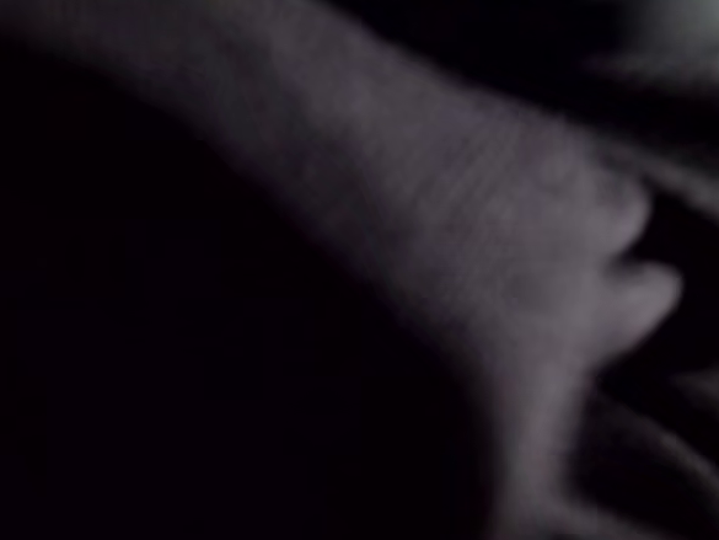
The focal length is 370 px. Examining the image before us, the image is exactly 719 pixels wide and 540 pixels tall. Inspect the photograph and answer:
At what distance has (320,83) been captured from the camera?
61 mm

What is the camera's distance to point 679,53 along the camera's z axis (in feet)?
0.254

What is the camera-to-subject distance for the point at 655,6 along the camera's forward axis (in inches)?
2.78

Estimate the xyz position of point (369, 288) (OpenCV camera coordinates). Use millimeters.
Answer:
(1, 2, 49)

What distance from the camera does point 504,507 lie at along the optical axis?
6.1 centimetres

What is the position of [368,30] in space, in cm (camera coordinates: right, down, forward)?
(0.1, -3.9, 6.3)

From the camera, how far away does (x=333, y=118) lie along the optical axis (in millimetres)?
60

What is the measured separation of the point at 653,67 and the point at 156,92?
0.098 metres

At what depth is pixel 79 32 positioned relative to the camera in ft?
0.173

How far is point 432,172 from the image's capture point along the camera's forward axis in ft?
0.160

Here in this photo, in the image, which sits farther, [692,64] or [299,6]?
[692,64]

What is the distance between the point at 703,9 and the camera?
7.6 centimetres

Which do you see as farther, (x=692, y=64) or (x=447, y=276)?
(x=692, y=64)

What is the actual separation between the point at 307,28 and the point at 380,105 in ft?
0.053

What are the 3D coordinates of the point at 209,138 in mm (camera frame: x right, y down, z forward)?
(-24, -21, 60)

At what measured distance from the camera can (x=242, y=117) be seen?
6.2 centimetres

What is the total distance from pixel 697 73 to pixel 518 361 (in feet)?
0.244

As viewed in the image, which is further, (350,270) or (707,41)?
(707,41)

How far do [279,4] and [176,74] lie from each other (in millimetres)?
20

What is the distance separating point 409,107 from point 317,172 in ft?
0.057
